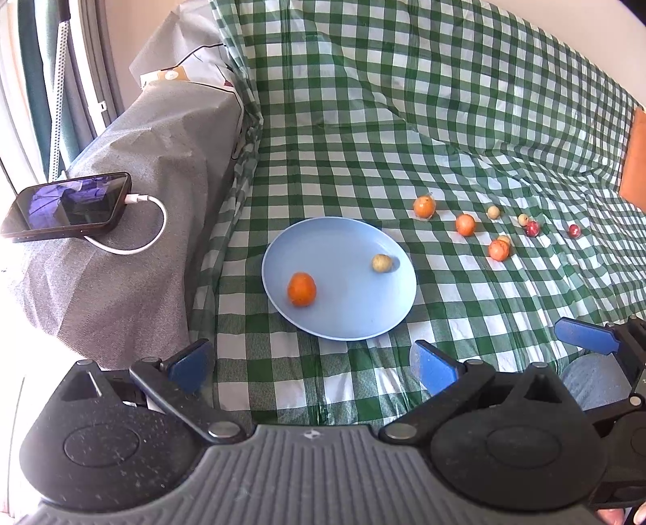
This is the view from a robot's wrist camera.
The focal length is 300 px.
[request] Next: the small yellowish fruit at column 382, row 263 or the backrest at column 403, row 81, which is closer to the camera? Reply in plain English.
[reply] Depth-wise, of the small yellowish fruit at column 382, row 263 and the backrest at column 403, row 81, the nearer is the small yellowish fruit.
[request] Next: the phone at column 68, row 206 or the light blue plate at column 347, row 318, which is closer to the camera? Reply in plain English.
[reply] Depth-wise, of the phone at column 68, row 206 and the light blue plate at column 347, row 318, the nearer is the phone.
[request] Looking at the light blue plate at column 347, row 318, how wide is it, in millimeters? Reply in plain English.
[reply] The light blue plate at column 347, row 318 is roughly 193 millimeters across.
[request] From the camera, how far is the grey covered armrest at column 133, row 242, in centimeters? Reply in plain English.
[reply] Relative to the camera, the grey covered armrest at column 133, row 242 sits at a depth of 22.7 centimeters.
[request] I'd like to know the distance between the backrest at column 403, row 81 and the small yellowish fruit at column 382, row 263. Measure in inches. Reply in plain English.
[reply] Measured point to point, the backrest at column 403, row 81 and the small yellowish fruit at column 382, row 263 are 18.7 inches apart.
